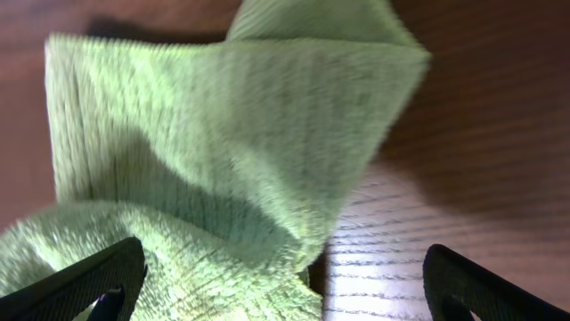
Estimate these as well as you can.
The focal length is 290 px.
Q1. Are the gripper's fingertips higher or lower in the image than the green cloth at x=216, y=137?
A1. lower

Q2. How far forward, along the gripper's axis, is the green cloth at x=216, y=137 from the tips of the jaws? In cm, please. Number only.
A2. 5.1

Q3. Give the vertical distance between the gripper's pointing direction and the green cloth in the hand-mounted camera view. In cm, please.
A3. 2.6 up

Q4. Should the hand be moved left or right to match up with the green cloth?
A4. left

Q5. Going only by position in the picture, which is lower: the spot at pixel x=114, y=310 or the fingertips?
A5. the spot at pixel x=114, y=310

